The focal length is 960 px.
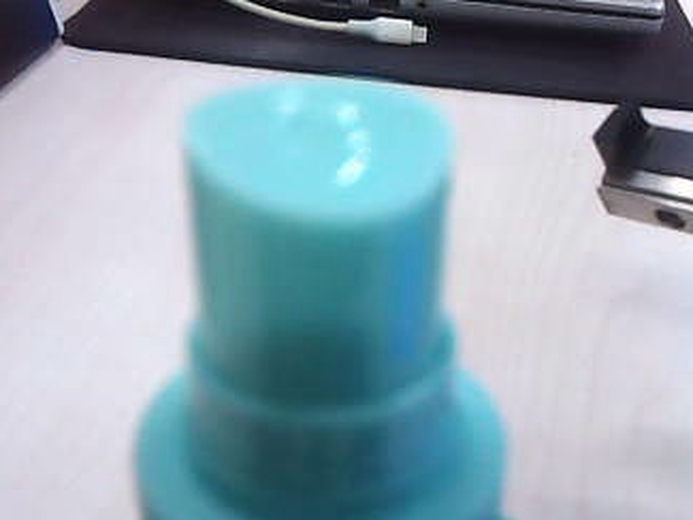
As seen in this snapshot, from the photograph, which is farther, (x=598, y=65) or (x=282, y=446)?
(x=598, y=65)

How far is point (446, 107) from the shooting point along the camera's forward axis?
363mm

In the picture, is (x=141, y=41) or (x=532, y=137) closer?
(x=532, y=137)

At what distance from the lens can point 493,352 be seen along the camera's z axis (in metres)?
0.234

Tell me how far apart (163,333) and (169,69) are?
0.586ft

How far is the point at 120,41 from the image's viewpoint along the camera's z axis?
1.323 feet

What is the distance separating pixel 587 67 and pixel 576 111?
0.140 ft

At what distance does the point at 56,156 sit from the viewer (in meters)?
0.320

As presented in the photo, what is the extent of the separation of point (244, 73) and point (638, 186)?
0.789ft

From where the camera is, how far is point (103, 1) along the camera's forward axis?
442 mm

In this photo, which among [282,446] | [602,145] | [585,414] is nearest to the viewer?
[282,446]

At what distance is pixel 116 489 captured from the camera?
0.629 feet

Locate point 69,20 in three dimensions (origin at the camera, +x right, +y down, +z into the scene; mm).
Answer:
(-112, -97, 419)

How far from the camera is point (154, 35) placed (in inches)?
16.13

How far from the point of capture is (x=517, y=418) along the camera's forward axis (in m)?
0.212

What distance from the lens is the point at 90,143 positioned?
12.95 inches

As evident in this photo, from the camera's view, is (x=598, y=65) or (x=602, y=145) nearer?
(x=602, y=145)

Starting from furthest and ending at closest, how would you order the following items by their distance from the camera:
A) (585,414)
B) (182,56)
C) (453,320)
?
1. (182,56)
2. (453,320)
3. (585,414)

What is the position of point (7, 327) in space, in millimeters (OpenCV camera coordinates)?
(-81, 16, 238)

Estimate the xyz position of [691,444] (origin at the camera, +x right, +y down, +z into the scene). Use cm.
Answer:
(7.6, 4.1, 20.7)

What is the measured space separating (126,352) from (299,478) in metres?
0.174

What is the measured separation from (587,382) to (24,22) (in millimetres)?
258
